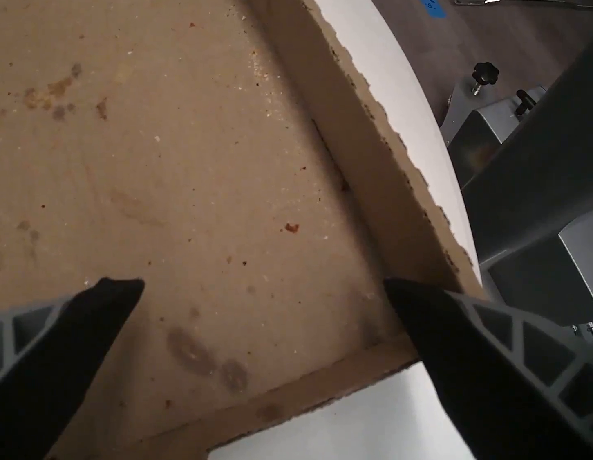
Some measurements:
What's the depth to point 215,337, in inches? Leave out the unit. 5.8
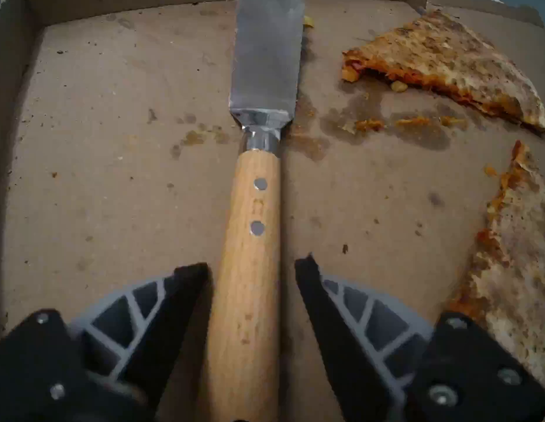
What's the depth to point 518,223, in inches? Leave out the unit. 5.9
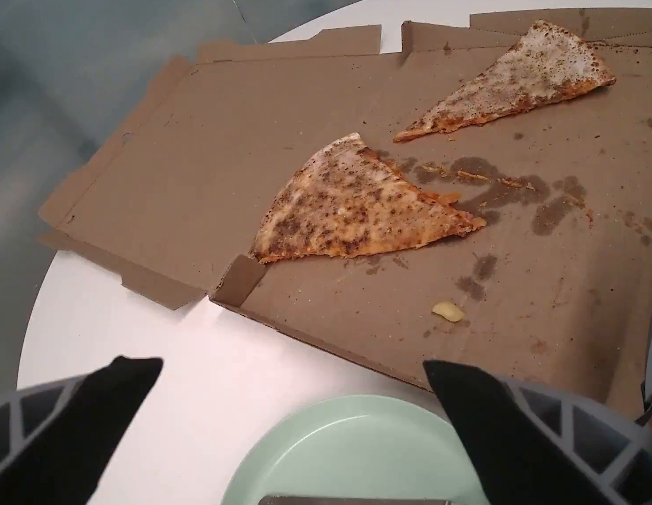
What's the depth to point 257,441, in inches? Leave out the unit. 11.4
